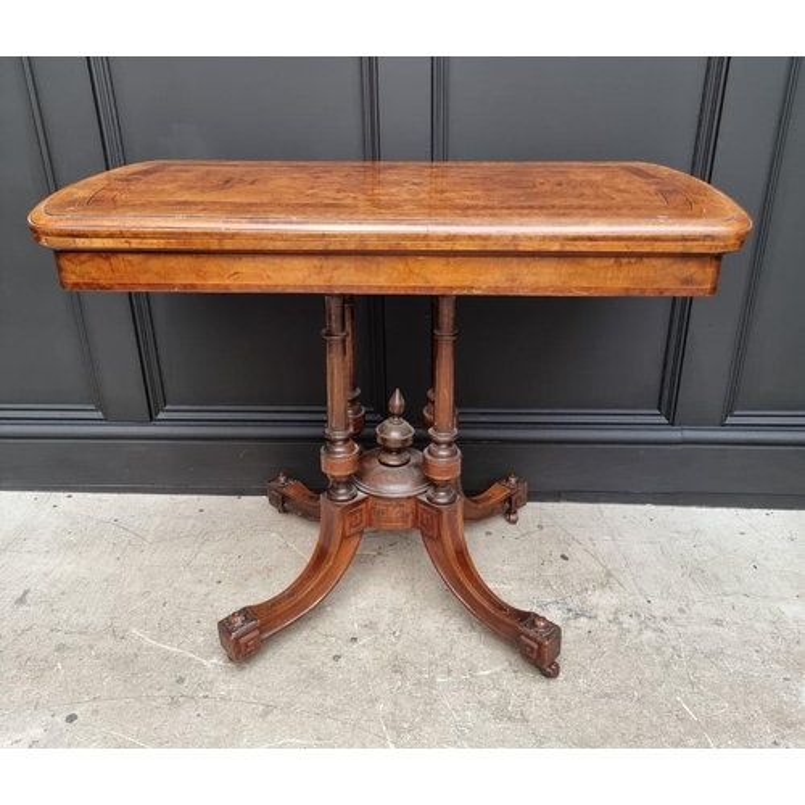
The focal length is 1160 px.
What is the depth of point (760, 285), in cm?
180.9
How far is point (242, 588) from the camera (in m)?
1.727
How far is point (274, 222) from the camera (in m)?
1.319
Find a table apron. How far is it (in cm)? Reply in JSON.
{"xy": [395, 276], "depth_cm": 134.4}
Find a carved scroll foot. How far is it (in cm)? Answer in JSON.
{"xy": [477, 590], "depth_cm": 161.8}
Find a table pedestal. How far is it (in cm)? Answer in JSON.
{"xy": [393, 501], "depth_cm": 162.8}
